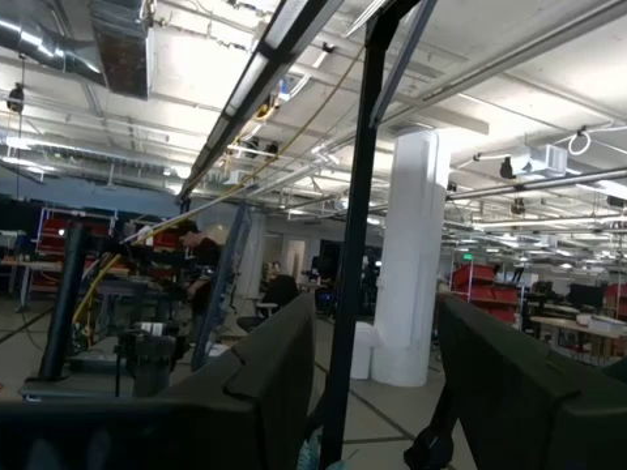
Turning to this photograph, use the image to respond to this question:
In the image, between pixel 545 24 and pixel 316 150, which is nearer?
pixel 545 24

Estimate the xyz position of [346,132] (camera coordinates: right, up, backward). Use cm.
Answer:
(39.9, 120.2, -496.0)

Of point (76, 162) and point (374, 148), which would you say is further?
point (76, 162)

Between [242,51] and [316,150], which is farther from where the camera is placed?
[316,150]

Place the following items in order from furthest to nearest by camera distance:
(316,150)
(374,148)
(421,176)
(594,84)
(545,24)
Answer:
(316,150)
(421,176)
(594,84)
(545,24)
(374,148)

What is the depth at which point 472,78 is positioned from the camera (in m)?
3.170

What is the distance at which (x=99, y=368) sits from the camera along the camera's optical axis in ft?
4.000

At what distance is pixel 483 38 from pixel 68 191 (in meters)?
5.283

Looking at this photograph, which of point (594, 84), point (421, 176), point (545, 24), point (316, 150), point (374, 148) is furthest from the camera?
point (316, 150)

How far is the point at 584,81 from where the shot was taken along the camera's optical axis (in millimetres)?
3319

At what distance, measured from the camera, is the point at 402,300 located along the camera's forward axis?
4258 millimetres

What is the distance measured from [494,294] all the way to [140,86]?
4.575 metres

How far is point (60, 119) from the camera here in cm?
563.0

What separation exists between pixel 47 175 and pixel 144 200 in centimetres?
122.7

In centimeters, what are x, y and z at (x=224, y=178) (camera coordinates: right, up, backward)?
(-120.9, 77.5, -587.2)

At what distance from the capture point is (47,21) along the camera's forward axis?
3.435 m

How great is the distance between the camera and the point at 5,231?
5630 millimetres

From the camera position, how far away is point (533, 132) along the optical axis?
4398 mm

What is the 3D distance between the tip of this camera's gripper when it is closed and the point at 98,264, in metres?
1.259

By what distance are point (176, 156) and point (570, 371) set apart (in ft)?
20.337

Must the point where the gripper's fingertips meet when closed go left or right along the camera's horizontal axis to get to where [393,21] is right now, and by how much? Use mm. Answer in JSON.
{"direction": "right", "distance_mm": 144}

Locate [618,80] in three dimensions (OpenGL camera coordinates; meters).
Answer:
(2.434, 1.237, -3.205)

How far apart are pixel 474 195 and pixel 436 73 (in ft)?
7.819

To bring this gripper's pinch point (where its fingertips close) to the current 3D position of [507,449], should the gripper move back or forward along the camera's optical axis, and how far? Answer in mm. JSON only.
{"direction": "back", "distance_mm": 41}

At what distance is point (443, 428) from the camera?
36.79 inches

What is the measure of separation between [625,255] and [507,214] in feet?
5.281

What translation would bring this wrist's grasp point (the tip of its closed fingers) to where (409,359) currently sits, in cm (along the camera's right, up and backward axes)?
(95.3, -123.4, -408.0)
